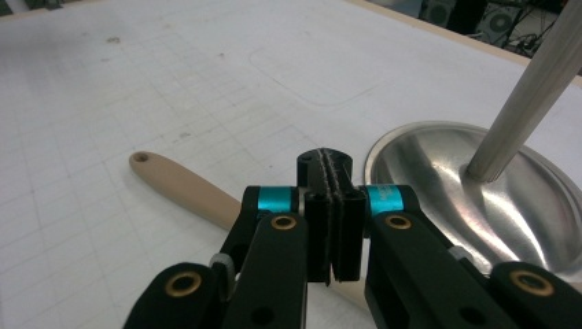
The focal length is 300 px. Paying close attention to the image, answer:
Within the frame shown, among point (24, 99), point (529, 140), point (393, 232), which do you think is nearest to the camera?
point (393, 232)

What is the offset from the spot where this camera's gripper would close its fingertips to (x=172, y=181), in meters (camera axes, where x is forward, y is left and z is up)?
(0.090, 0.089, -0.003)

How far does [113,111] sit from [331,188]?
0.269m

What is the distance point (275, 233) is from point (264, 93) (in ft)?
0.794

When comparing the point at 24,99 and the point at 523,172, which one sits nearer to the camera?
the point at 523,172

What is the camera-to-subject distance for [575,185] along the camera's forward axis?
0.680 feet

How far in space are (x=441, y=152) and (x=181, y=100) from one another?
0.765 ft

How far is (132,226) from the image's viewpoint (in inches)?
7.58

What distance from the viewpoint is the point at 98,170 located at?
227 mm

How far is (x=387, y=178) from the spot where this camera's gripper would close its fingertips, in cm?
11.4

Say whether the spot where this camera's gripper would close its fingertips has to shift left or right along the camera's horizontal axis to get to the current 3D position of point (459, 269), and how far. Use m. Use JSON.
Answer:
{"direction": "right", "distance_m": 0.022}

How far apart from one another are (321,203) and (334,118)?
0.647ft

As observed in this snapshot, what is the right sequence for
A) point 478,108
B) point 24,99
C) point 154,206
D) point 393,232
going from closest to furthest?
point 393,232, point 154,206, point 478,108, point 24,99

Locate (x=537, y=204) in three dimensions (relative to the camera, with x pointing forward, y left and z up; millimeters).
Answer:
(185, -155, -25)

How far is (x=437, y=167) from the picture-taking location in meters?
0.210

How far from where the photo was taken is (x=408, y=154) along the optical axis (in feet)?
0.733

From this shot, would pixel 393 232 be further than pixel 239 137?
No

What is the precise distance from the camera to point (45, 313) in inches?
6.19

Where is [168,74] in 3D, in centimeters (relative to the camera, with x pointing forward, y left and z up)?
(32.2, 13.2, 9.8)

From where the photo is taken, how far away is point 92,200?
20.8 cm

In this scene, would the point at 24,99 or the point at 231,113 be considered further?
the point at 24,99

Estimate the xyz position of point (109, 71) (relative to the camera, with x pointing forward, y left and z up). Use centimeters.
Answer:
(32.9, 20.1, 10.4)

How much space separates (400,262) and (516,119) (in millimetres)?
148

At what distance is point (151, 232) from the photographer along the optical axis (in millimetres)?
190

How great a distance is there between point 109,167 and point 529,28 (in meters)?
2.384

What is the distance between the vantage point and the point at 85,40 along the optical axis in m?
0.388

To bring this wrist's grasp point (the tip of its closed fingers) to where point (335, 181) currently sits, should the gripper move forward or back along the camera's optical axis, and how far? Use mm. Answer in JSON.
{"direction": "back", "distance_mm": 27}
